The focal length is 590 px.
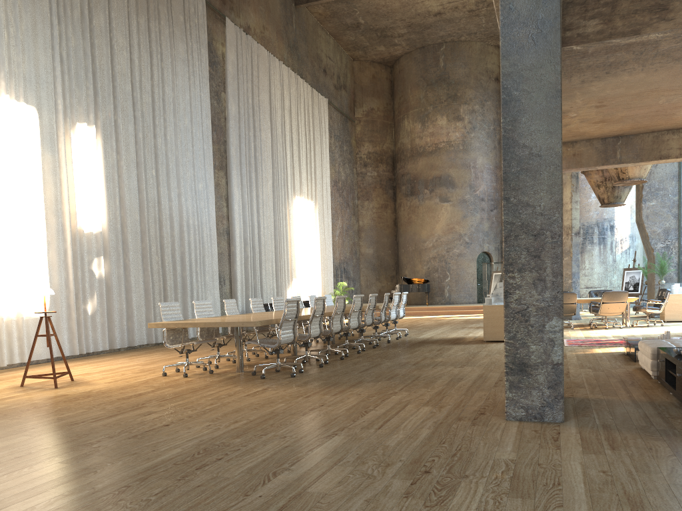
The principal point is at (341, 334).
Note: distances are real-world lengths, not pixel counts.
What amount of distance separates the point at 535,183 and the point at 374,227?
23.2m

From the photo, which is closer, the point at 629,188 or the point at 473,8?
the point at 629,188

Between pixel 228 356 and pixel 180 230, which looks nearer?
pixel 228 356

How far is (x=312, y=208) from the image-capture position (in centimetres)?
2162

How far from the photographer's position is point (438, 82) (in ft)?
82.8

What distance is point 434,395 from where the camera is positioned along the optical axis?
234 inches

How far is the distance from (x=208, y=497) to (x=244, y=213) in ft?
47.6

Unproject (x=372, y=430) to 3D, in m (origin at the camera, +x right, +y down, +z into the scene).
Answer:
(0.25, 0.75, 4.55)

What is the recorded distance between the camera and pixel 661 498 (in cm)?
294

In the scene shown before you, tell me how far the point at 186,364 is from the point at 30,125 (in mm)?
5405

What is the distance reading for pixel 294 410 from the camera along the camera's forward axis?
5457 mm

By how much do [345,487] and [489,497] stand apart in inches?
30.5

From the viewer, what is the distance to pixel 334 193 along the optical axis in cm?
2428

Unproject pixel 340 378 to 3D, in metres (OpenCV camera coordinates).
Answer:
(0.00, 0.55, 7.30)

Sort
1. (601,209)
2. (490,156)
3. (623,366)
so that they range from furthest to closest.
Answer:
(490,156) > (601,209) > (623,366)

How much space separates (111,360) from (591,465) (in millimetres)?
8859

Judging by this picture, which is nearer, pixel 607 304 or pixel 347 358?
pixel 347 358

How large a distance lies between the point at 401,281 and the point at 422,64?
9538 millimetres

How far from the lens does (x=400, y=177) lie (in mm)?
27128

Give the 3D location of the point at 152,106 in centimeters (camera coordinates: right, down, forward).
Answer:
(-421, -510, 1308)

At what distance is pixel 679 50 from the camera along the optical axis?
278 inches

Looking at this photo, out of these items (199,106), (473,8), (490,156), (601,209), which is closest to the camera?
(199,106)

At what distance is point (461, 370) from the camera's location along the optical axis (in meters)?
7.69
